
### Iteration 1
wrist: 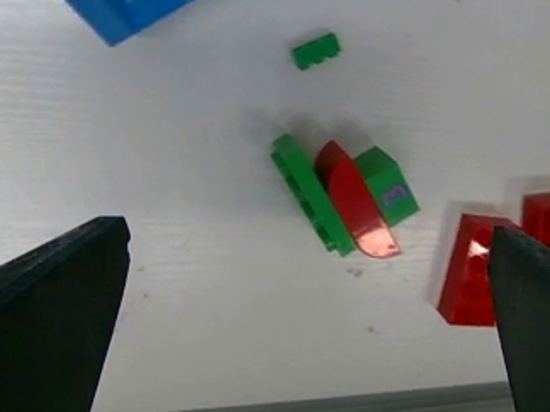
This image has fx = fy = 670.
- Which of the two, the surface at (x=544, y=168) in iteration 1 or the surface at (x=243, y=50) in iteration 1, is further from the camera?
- The surface at (x=544, y=168) in iteration 1

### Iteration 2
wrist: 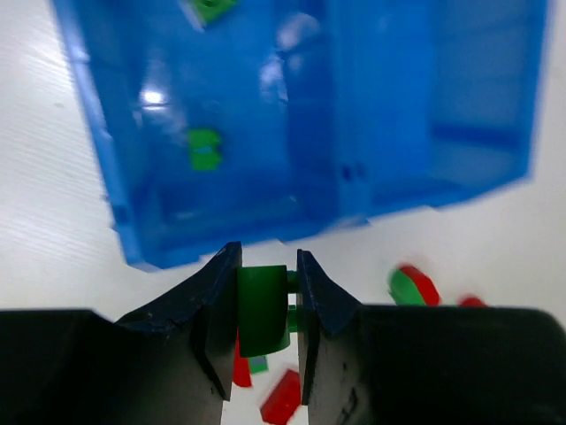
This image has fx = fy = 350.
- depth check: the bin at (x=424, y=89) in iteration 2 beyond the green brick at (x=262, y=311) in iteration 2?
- Yes
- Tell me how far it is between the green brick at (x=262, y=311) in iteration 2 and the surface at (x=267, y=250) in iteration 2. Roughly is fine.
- About 9 inches

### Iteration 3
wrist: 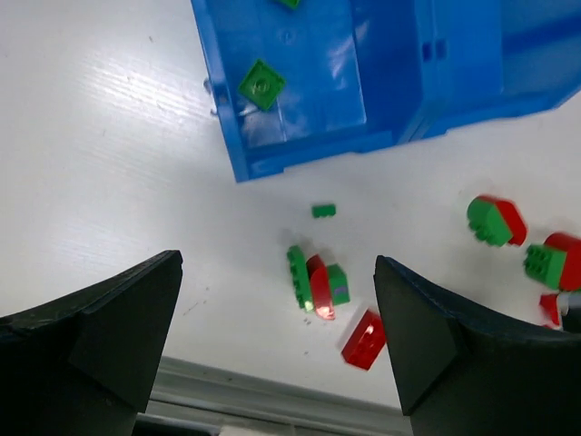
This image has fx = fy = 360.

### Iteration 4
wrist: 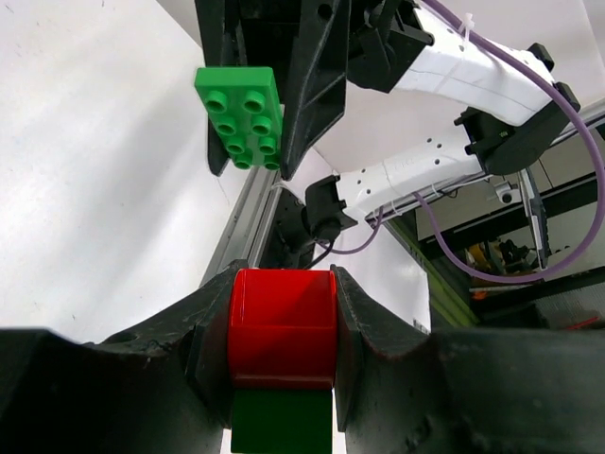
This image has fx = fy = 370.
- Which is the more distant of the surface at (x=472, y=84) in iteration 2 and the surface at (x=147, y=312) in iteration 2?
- The surface at (x=472, y=84) in iteration 2
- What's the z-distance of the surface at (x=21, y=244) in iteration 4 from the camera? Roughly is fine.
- About 14 inches
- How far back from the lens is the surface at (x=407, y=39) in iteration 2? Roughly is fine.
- About 13 inches
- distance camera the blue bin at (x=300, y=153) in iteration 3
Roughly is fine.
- About 12 inches
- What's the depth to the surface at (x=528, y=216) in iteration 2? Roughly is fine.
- About 17 inches
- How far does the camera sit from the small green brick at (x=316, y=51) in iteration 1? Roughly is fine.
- About 13 inches
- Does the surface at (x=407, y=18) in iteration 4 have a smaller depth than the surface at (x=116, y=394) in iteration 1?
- Yes
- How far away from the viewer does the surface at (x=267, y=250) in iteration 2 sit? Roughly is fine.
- About 14 inches
